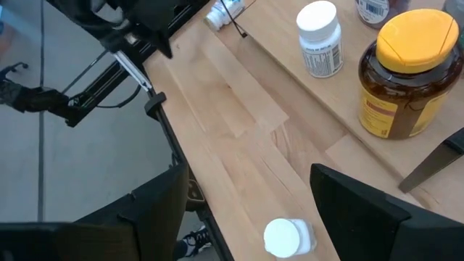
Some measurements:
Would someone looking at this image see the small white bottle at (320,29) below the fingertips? No.
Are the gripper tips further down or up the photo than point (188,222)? Up.
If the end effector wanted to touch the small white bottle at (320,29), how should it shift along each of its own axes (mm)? Right: 91 mm / up: 73 mm / forward: 197 mm.
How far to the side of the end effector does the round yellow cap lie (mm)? Right: 123 mm.
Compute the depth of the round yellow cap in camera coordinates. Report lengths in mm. 167 mm.
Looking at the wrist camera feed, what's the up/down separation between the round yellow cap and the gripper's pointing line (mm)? Up: 62 mm.
